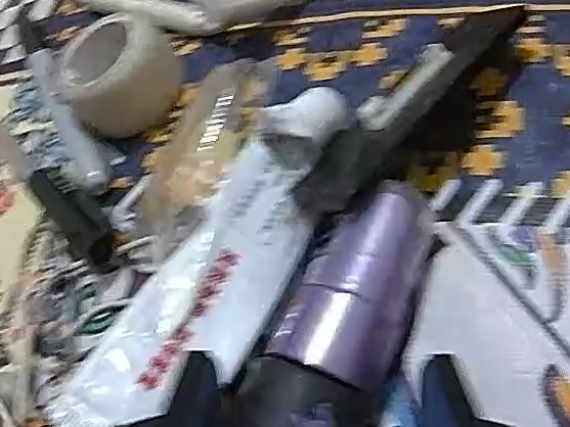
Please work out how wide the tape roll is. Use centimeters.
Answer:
3.6 centimeters
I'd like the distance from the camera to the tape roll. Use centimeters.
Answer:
18.0 centimeters
